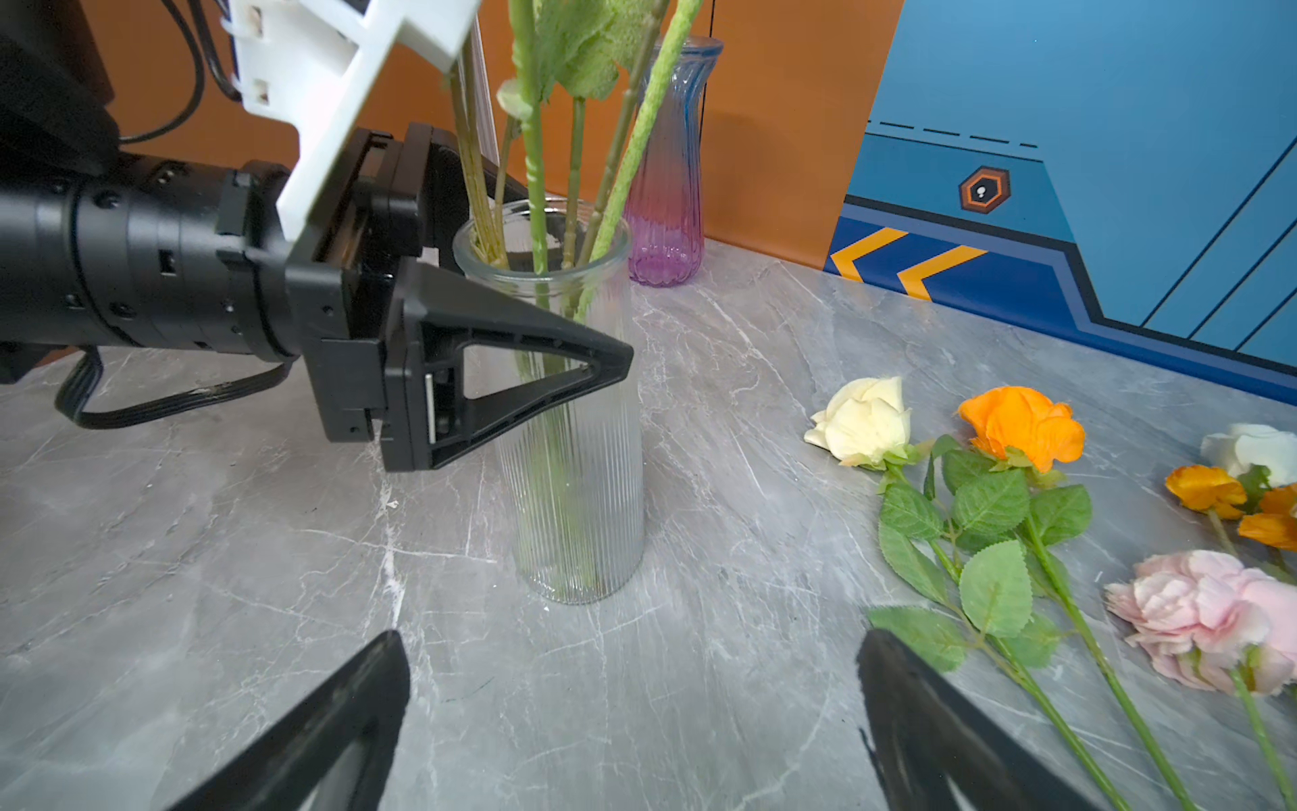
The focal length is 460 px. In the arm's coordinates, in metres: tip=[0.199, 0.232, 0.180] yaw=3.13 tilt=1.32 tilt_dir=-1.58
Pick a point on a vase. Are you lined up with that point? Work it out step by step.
Vase: at (574, 454)
Spot straight below the gripper: below the image
Gap right in the image ≈ -0.026 m
Gap up in the image ≈ 0.105 m
Image right, in the arm's axes = (cos(yaw), sin(yaw)) = (cos(3.13), sin(3.13)) = (-1.000, 0.012)
Image up, in the arm's axes = (-sin(yaw), cos(yaw)) = (-0.012, -1.000)
Move = gap right · image right + gap up · image up = -0.026 · (-1.000, 0.012) + 0.105 · (-0.012, -1.000) = (0.025, -0.105) m
Target = tip + move = (0.199, 0.232) + (0.025, -0.105) = (0.224, 0.127) m
Distance to move = √(0.025² + (-0.105)²) = 0.108 m
Lined up (within 0.02 m)? 0.108 ≥ 0.02, so no
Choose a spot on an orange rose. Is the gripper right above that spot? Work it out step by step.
Orange rose: at (1015, 418)
Spot straight below the gripper: below the image
Gap right in the image ≈ 0.285 m
Gap up in the image ≈ 0.198 m
Image right, in the arm's axes = (cos(yaw), sin(yaw)) = (cos(3.13), sin(3.13)) = (-1.000, 0.012)
Image up, in the arm's axes = (-sin(yaw), cos(yaw)) = (-0.012, -1.000)
Move = gap right · image right + gap up · image up = 0.285 · (-1.000, 0.012) + 0.198 · (-0.012, -1.000) = (-0.287, -0.195) m
Target = tip + move = (0.199, 0.232) + (-0.287, -0.195) = (-0.088, 0.037) m
Distance to move = √((-0.287)² + (-0.195)²) = 0.347 m
Lined up (within 0.02 m)? 0.347 ≥ 0.02, so no
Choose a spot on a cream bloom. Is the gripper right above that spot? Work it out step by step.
Cream bloom: at (862, 426)
Spot straight below the gripper: below the image
Gap right in the image ≈ 0.171 m
Gap up in the image ≈ 0.195 m
Image right, in the arm's axes = (cos(yaw), sin(yaw)) = (cos(3.13), sin(3.13)) = (-1.000, 0.012)
Image up, in the arm's axes = (-sin(yaw), cos(yaw)) = (-0.012, -1.000)
Move = gap right · image right + gap up · image up = 0.171 · (-1.000, 0.012) + 0.195 · (-0.012, -1.000) = (-0.173, -0.193) m
Target = tip + move = (0.199, 0.232) + (-0.173, -0.193) = (0.026, 0.039) m
Distance to move = √((-0.173)² + (-0.193)²) = 0.259 m
Lined up (within 0.02 m)? 0.259 ≥ 0.02, so no
